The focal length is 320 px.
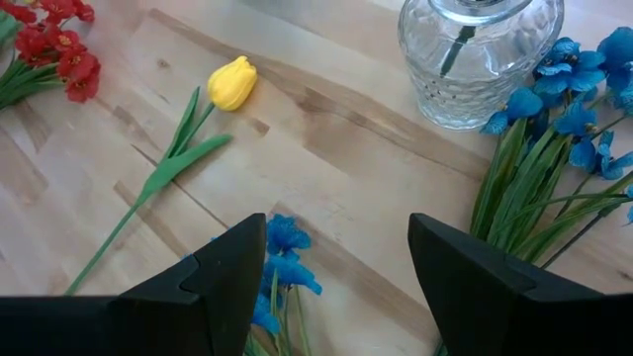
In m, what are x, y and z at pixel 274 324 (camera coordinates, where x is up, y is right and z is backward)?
(-0.088, -0.025, -0.189)

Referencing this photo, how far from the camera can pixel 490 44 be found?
14.5cm

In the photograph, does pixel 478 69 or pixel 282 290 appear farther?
pixel 282 290

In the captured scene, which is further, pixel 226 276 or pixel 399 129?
pixel 399 129

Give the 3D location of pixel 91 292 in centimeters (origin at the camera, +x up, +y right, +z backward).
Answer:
(-10.3, -20.0, -28.3)

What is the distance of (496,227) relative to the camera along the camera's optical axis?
18.1 centimetres

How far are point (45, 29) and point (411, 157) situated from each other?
0.415 meters

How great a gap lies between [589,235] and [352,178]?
0.141 metres

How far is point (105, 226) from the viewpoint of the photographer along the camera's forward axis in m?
0.297

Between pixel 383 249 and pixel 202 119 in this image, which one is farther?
pixel 202 119

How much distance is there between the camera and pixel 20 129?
38.1 centimetres

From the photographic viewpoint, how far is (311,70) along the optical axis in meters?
0.266

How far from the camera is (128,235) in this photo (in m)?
0.286

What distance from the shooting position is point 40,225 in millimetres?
327

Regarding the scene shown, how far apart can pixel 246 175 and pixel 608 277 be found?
23.7 cm

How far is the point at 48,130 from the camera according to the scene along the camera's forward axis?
0.362 metres

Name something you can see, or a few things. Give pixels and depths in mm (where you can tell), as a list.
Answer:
- blue spray [282,262]: 192 mm
- glass vase [481,59]

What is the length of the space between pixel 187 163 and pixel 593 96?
28.2 cm
